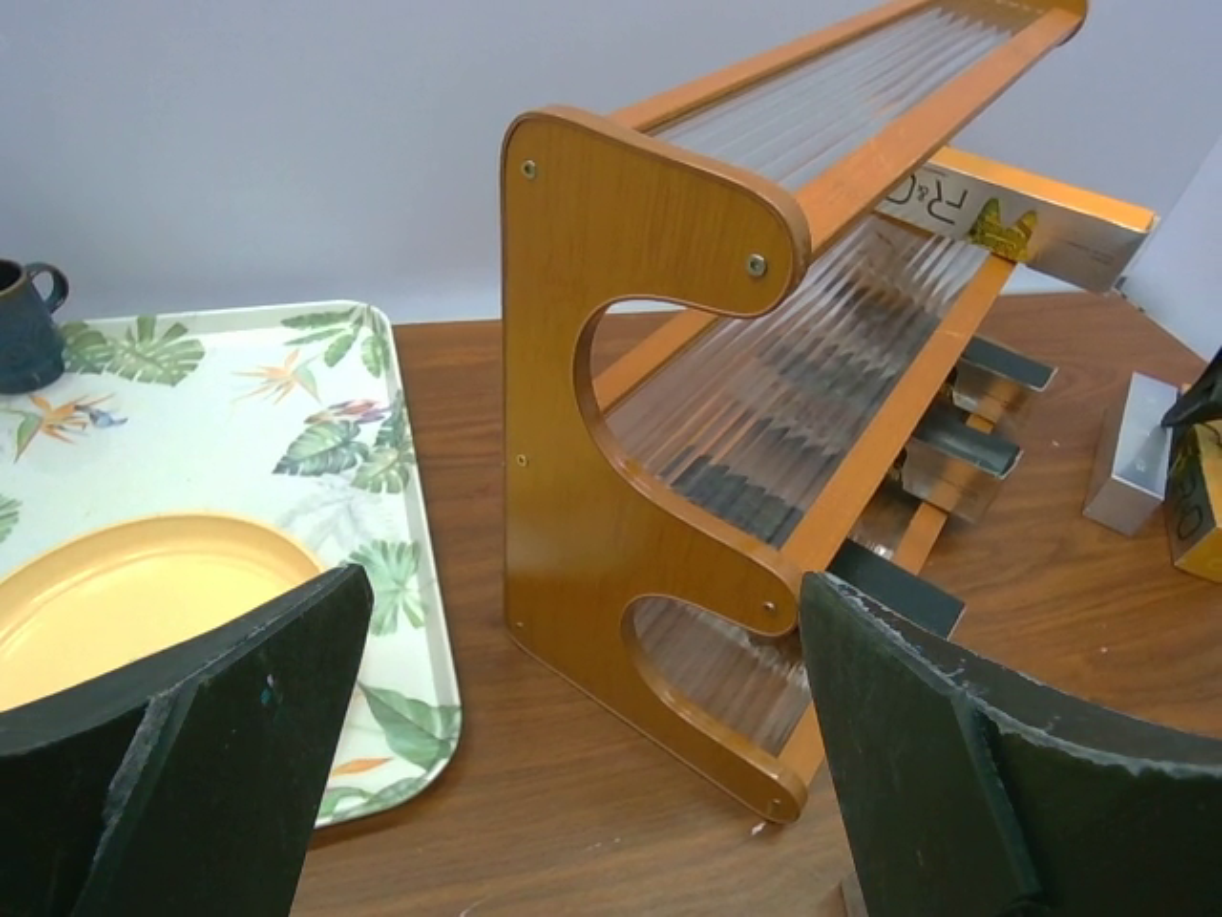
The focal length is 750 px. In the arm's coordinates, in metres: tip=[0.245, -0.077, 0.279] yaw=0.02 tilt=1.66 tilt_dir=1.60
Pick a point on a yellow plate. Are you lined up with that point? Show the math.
Yellow plate: at (134, 593)
Spot straight below the gripper: below the image
Error right in the image ≈ -0.252 m
Error up in the image ≈ 0.171 m
Image right, in the arm's axes = (cos(yaw), sin(yaw)) = (cos(0.02), sin(0.02)) = (1.000, 0.020)
Image up, in the arm's axes = (-sin(yaw), cos(yaw)) = (-0.020, 1.000)
Move = error right × image right + error up × image up = -0.252 × (1.000, 0.020) + 0.171 × (-0.020, 1.000) = (-0.255, 0.166) m
Goal = tip + move = (0.245, -0.077) + (-0.255, 0.166) = (-0.010, 0.089) m
Distance to move = √((-0.255)² + 0.166²) = 0.304 m
Lined up (within 0.02 m)? 0.304 ≥ 0.02, so no
